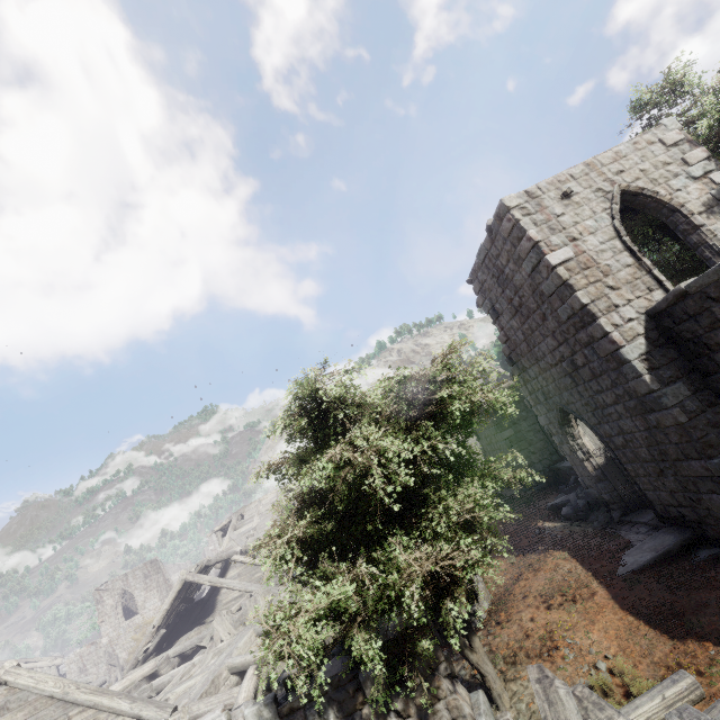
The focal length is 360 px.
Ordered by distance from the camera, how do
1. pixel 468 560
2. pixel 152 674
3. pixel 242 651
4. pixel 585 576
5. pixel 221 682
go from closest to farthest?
pixel 468 560, pixel 585 576, pixel 221 682, pixel 242 651, pixel 152 674

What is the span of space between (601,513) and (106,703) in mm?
16072

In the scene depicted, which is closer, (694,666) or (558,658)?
(694,666)

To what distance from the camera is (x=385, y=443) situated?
227 inches

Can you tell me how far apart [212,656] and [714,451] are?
1734 centimetres

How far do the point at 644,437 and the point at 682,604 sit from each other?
11.9 feet

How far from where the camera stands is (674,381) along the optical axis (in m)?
8.30

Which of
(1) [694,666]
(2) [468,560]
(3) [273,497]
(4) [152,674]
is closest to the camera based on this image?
(2) [468,560]

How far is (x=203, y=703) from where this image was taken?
977 centimetres

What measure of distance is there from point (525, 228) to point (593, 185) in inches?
97.3

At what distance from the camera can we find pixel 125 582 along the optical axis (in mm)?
37062

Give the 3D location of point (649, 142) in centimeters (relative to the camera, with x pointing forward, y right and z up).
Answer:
(1048, 843, 634)

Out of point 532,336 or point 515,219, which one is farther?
point 532,336

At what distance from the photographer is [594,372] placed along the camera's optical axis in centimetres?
988

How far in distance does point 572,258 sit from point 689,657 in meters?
8.55

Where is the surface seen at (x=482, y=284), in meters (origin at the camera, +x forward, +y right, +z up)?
(13.22, 4.48, 2.79)

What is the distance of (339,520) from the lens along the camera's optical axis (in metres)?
7.02

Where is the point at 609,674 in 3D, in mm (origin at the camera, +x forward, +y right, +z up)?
(6727, 4656, -5875)

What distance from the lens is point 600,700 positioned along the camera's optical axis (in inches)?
184

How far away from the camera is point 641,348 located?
337 inches

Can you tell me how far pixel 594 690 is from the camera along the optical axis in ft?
21.5

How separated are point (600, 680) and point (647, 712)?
3361mm
